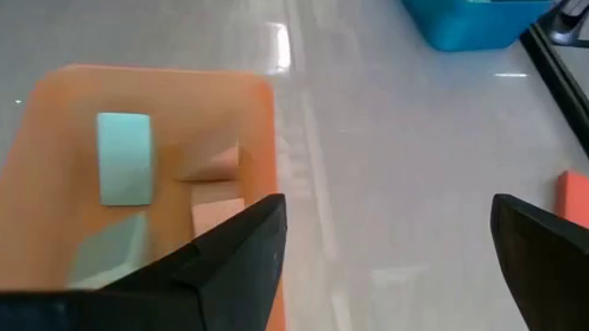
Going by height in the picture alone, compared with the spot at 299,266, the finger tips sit higher.
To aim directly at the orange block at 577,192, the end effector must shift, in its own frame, down.
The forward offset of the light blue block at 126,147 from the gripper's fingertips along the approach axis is 13 cm.
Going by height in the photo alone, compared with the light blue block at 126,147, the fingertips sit lower.
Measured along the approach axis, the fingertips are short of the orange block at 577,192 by 19 cm.
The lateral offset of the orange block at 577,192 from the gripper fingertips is 18 cm to the right.
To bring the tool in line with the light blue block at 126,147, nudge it left.
